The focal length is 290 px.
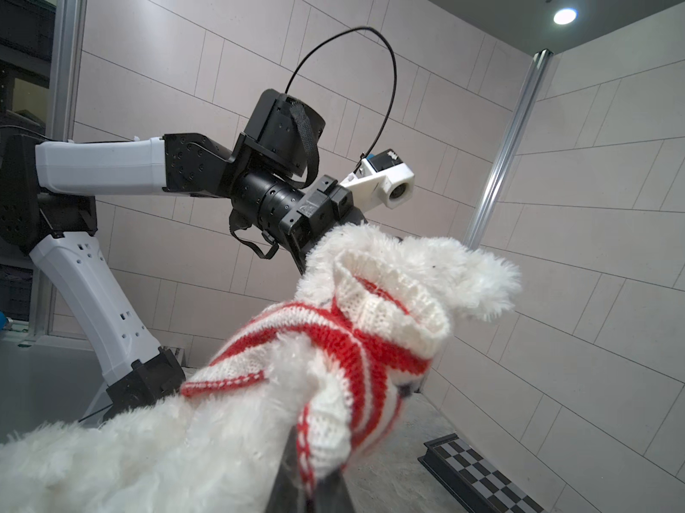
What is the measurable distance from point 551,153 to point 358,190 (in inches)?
29.02

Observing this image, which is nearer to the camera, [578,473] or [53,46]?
[53,46]

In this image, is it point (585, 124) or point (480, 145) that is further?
point (480, 145)

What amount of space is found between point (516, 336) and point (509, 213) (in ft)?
1.026

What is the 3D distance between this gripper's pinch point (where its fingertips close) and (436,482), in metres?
0.636

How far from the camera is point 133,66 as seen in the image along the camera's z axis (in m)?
0.544

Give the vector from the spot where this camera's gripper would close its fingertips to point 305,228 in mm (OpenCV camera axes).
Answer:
(-20, -78, 164)

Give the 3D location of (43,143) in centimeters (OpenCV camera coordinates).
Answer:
(-35.7, -12.8, 30.5)

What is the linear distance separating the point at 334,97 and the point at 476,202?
511mm

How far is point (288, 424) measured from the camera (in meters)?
0.100

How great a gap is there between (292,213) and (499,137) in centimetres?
87.9

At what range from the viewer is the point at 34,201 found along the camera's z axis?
30.2cm

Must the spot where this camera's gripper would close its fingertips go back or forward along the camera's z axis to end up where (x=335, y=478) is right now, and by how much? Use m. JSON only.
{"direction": "back", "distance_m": 0.022}

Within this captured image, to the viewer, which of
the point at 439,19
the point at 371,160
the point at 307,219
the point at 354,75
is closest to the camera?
the point at 307,219

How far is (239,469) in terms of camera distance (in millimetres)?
97

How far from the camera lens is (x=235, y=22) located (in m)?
0.611

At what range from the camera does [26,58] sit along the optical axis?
1172 mm

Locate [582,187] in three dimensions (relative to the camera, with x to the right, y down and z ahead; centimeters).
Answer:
(52.3, -14.0, 73.8)

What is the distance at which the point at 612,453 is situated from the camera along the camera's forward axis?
57.2 centimetres

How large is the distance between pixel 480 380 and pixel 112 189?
893 millimetres

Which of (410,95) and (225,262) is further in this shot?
(410,95)

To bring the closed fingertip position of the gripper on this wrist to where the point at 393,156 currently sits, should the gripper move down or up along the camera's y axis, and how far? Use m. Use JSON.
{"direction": "up", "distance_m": 0.150}

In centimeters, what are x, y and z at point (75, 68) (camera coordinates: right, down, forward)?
(-50.1, -33.3, 49.8)

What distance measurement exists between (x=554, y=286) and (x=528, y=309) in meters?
0.072

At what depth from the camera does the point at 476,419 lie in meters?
0.791

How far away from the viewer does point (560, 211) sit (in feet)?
2.496

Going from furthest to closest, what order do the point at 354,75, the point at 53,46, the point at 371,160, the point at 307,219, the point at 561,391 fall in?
1. the point at 354,75
2. the point at 561,391
3. the point at 53,46
4. the point at 371,160
5. the point at 307,219
